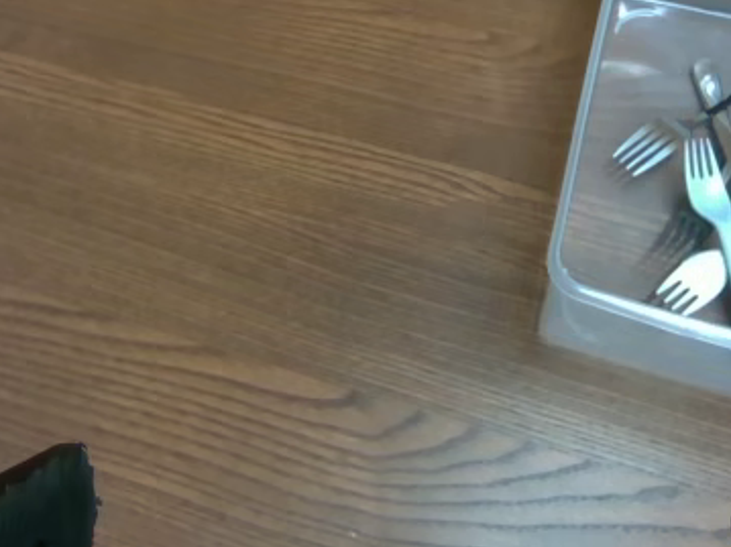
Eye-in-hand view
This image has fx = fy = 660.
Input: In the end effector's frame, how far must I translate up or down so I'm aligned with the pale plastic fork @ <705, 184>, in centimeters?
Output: 7.3cm down
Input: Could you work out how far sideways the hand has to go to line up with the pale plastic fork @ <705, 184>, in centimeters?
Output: 17.7cm right
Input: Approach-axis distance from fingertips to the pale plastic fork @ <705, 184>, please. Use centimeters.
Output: approximately 31.4cm
